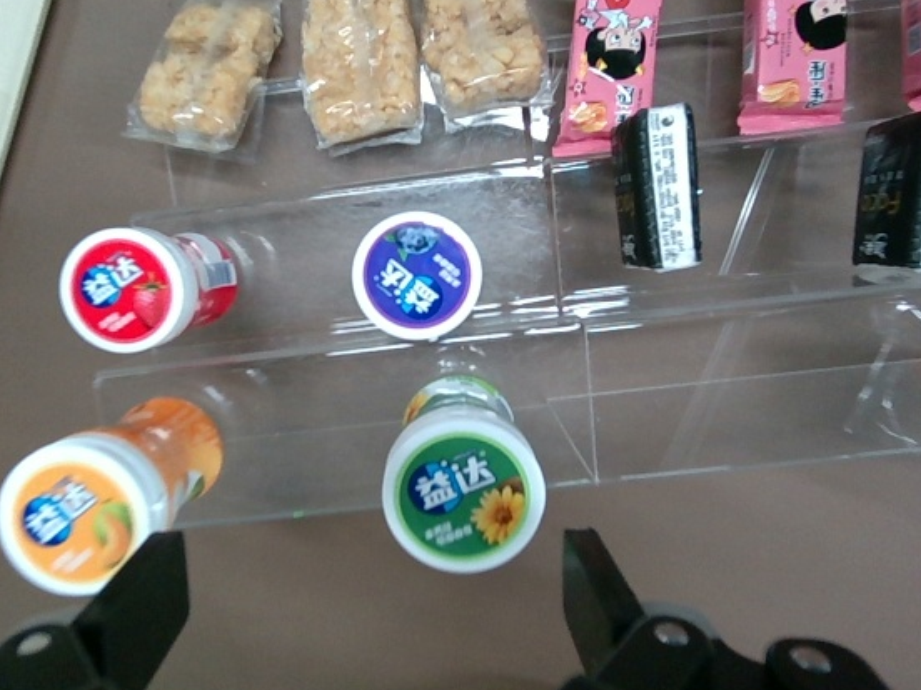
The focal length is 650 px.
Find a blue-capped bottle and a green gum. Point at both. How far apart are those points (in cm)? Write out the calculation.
Blue-capped bottle: pixel (417, 274), depth ~ 26.9 cm
Green gum: pixel (464, 495), depth ~ 21.5 cm
Difference across the image ~ 7.9 cm
Depth difference = 26.9 - 21.5 = 5.4 cm
Distance = sqrt(difference across the image**2 + depth difference**2) = sqrt(7.9**2 + 5.4**2) = 9.6 cm
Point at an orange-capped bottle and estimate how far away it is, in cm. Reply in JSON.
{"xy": [75, 509], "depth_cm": 21.9}
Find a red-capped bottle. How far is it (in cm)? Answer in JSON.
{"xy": [130, 287], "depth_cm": 27.4}
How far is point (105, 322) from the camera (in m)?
0.276
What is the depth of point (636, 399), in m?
0.443
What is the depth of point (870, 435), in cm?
43.8
